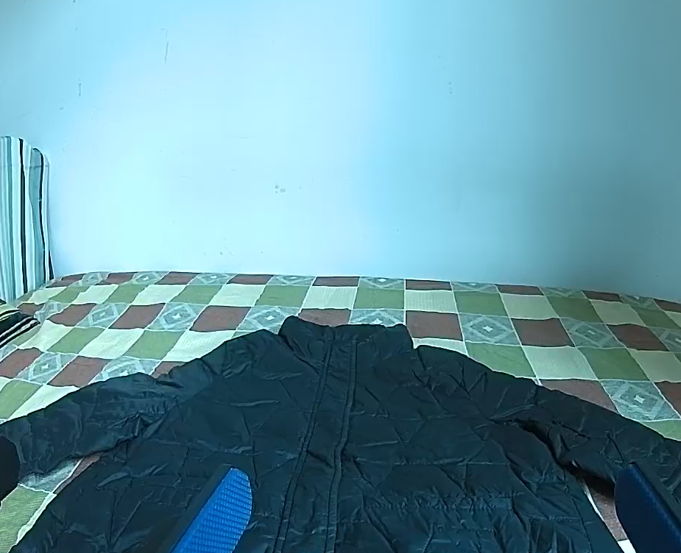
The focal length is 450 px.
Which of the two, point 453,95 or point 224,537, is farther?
point 453,95

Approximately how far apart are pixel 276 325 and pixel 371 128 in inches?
18.28

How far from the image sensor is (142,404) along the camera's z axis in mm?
514

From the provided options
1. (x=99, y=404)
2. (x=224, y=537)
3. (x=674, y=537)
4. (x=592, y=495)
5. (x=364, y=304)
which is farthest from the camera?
(x=364, y=304)

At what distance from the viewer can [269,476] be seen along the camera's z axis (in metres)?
0.405

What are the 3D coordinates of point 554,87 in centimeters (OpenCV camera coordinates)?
(43.0, -42.4, 83.5)

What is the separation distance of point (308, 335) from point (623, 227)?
748 millimetres

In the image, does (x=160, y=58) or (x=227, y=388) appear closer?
(x=227, y=388)

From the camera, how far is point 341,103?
0.937 m

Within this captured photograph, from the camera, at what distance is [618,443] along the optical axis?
16.05 inches

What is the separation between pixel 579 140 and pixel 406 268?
0.485 m

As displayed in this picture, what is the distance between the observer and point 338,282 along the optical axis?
980mm

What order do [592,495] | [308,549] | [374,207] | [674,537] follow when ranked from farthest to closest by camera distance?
[374,207] → [592,495] → [308,549] → [674,537]

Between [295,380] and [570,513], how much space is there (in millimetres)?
382

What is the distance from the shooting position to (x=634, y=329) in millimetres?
730

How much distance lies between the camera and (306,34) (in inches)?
35.53

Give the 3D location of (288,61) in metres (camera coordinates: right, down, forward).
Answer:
(-0.133, -0.480, 0.929)

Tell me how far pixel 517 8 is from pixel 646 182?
0.488 metres

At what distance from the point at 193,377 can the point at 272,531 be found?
0.315 metres

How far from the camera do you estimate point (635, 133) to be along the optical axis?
2.686 feet

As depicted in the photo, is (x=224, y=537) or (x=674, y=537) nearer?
(x=674, y=537)

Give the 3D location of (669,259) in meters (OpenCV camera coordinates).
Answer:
(0.777, -0.067, 0.878)

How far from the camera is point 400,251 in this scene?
1002mm
